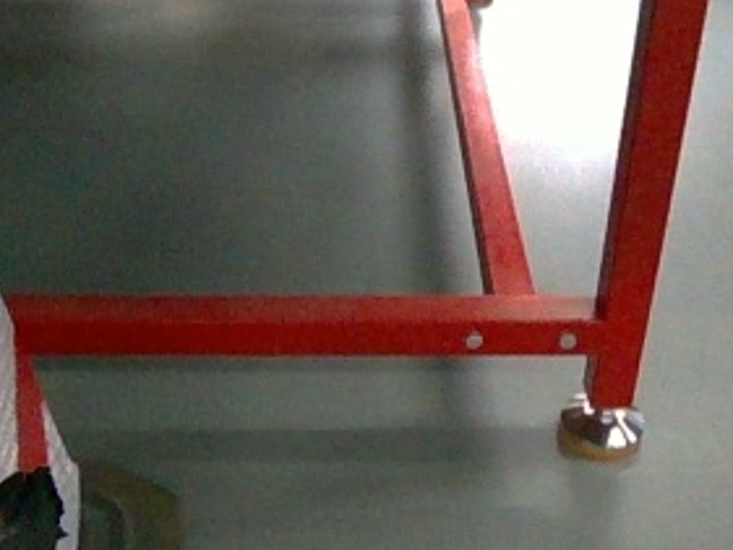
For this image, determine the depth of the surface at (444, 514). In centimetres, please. It's roughly 89.7 centimetres from the lens.
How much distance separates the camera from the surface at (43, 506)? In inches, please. 3.7 inches.
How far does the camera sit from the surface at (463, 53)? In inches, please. The depth is 56.3 inches.
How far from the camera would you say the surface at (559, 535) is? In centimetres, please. Looks like 87.5 centimetres.
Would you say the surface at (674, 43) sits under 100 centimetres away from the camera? yes
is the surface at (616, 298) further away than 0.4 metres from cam yes
